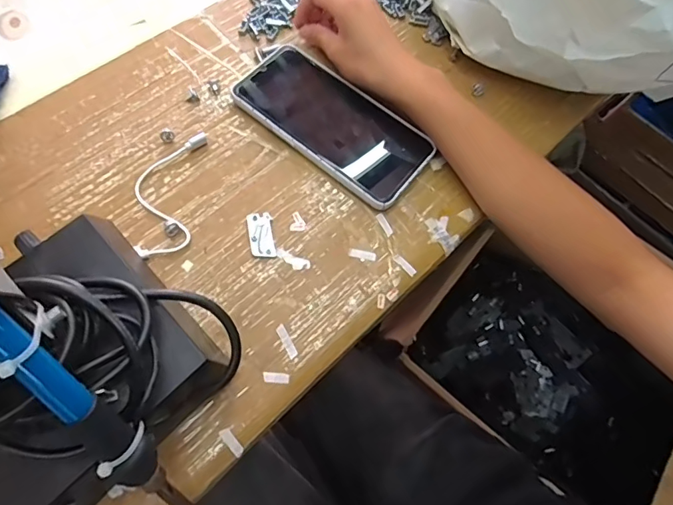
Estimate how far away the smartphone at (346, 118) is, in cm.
39.2
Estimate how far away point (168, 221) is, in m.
0.35
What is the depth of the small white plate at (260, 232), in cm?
34.7
